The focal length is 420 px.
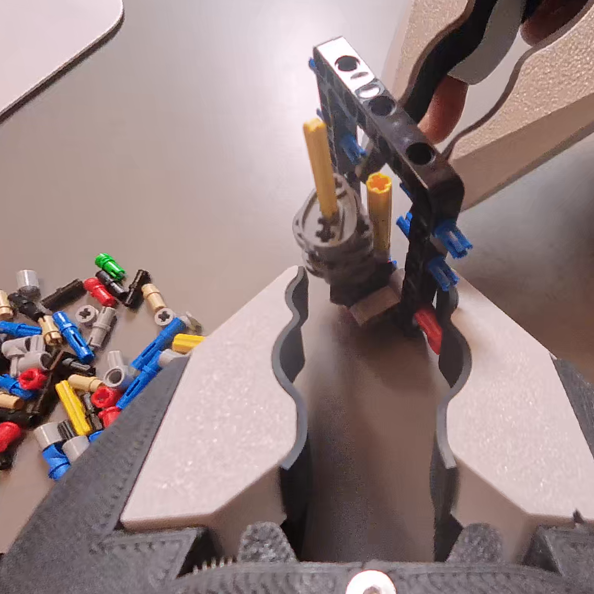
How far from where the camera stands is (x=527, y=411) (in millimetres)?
73

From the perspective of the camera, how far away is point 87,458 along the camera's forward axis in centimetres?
7.8

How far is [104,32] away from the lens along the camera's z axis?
0.864ft

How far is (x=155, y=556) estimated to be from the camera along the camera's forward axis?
0.201ft

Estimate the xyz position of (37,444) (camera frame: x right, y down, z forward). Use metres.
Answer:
(-0.089, 0.053, 0.169)

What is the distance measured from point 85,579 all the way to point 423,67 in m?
0.127

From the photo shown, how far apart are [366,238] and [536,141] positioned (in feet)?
0.162

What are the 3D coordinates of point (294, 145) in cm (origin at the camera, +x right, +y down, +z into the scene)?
(0.1, -7.4, 21.2)

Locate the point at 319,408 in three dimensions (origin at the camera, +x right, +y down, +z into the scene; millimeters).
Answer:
(10, 41, 156)

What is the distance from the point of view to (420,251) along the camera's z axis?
104 mm

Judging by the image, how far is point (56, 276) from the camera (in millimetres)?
200

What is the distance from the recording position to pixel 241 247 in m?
0.192

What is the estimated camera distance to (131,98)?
0.242 meters

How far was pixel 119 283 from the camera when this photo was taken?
0.192m
